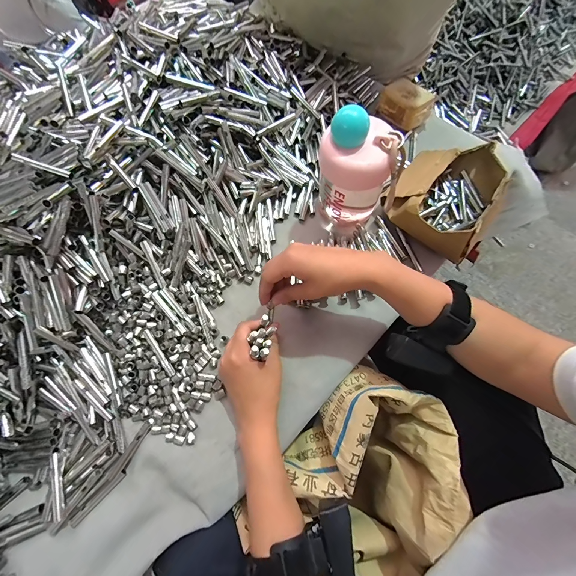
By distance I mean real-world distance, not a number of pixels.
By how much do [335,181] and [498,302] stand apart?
108.1cm

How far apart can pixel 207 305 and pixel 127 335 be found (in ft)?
0.34

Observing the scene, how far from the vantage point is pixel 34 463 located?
1.078 ft

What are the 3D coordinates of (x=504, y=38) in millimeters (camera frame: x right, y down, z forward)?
(587, -676, 780)

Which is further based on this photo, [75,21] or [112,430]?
[75,21]

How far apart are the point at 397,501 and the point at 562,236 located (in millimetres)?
1419

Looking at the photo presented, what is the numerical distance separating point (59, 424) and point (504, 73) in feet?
4.14

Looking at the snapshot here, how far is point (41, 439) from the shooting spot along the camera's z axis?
33.7 cm

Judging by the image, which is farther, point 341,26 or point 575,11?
point 575,11

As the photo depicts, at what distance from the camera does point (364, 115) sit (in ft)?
1.04

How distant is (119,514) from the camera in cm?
31.2

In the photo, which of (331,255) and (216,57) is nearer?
(331,255)

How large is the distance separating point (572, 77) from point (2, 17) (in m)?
1.94

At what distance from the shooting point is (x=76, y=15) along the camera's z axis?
1.02m

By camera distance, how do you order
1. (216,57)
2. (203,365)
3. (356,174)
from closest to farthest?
(356,174)
(203,365)
(216,57)

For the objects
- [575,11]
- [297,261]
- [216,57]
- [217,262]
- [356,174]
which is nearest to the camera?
[297,261]

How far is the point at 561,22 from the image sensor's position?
3.015 feet

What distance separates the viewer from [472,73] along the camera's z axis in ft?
2.53

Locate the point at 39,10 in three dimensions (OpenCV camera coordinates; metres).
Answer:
(-0.836, -0.935, 0.969)

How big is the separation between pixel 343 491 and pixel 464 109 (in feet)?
3.07

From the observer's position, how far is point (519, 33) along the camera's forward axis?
804mm

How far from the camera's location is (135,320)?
0.36m

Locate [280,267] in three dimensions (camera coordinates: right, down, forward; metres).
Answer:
(-0.008, -0.021, 0.296)
